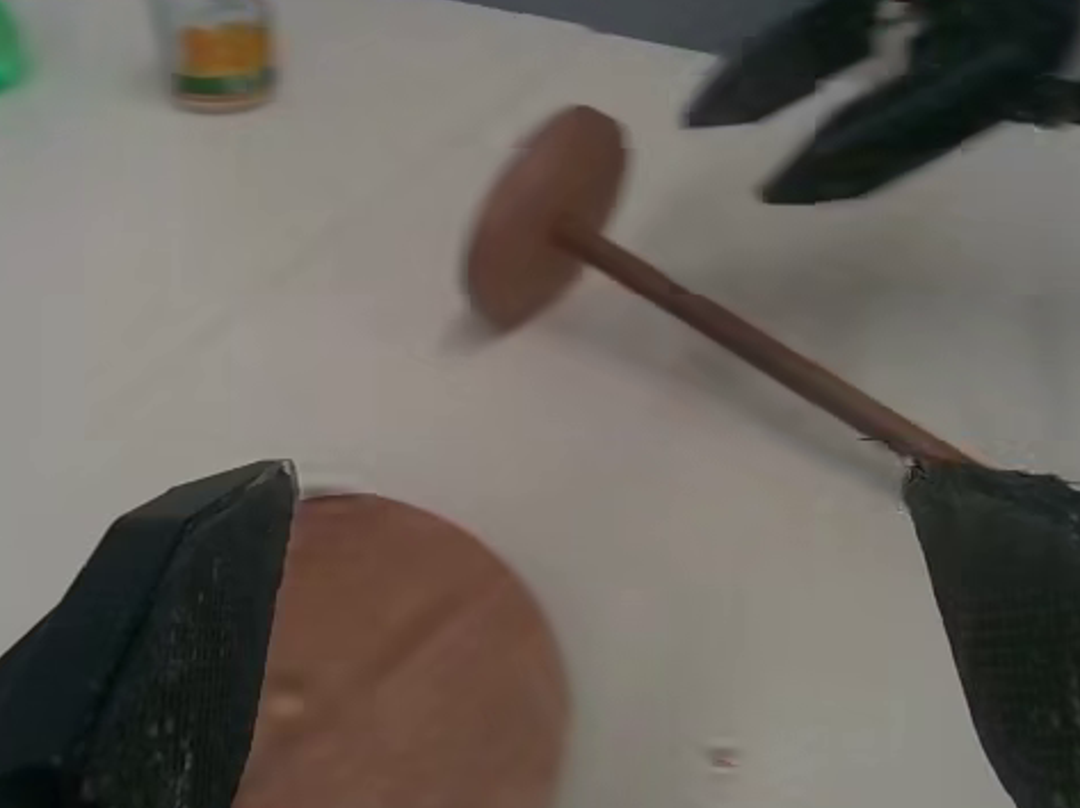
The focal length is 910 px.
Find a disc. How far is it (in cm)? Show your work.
Location: (560, 181)
Opposite edges: (486, 319), (600, 113)
Size in the image = sqrt((600 - 486)^2 + (319 - 113)^2) = 235 px
Physical size: about 8.3 cm
Depth = focal length * physical size / size in the image = 910 * 8.3 / 235 = 32.1 cm
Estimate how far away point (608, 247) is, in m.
0.327
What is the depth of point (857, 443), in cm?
31.4
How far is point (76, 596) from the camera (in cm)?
6.9
